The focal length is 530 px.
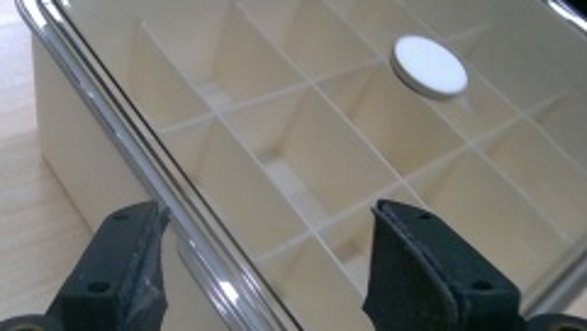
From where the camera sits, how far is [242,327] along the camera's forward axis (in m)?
0.129

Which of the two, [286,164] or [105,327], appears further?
[286,164]

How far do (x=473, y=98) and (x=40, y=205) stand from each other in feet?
0.801

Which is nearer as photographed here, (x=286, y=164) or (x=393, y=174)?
(x=393, y=174)

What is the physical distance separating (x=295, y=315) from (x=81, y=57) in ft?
0.353

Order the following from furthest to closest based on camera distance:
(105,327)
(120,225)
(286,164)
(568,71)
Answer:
(568,71), (286,164), (120,225), (105,327)

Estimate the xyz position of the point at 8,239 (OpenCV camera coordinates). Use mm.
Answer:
(-115, 30, 199)

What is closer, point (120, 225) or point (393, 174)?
point (120, 225)

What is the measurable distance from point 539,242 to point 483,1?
6.82 inches

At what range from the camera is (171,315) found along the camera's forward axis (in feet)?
0.579

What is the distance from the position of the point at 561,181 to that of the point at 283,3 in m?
0.176

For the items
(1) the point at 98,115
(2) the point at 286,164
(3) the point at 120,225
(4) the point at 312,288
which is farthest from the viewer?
(2) the point at 286,164

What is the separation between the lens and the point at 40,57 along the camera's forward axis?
0.611 ft

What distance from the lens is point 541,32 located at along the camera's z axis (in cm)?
34.7

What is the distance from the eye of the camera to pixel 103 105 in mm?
160

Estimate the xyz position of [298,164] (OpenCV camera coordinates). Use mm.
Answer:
(1, 0, 276)

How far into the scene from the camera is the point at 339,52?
0.310 m

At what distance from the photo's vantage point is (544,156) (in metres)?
0.307

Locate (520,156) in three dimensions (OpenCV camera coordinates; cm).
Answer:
(12.3, -0.4, 31.2)

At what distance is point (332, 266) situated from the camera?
7.70 inches

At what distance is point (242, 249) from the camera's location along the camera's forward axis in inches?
5.47

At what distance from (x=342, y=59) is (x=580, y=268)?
0.544 ft

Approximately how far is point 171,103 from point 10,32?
4.38 inches
